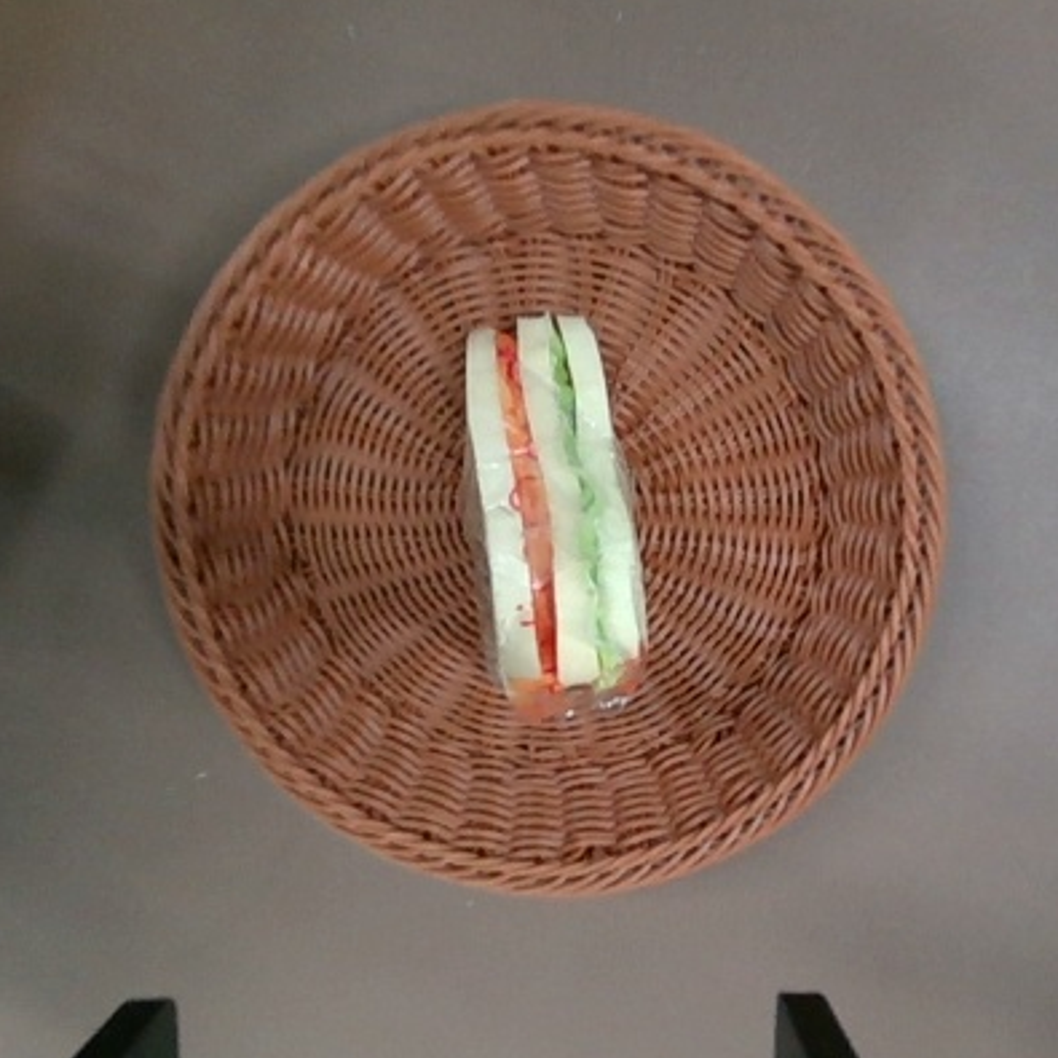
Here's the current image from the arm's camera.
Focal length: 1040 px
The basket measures 11.4 in across.
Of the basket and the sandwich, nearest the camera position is the sandwich.
